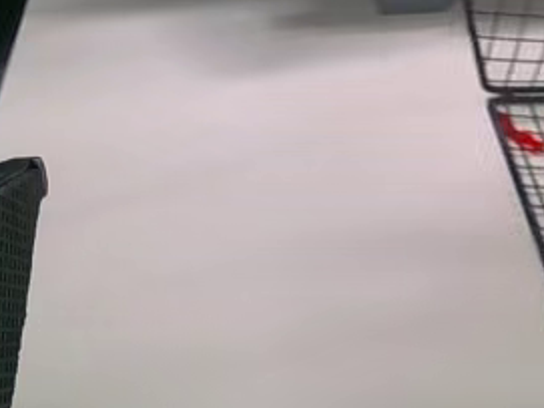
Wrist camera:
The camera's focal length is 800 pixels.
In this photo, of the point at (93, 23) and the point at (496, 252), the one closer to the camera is the point at (496, 252).
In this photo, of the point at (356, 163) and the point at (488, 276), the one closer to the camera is the point at (488, 276).
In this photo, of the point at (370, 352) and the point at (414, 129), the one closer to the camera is the point at (370, 352).
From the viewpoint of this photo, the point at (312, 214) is 12.8 in away.
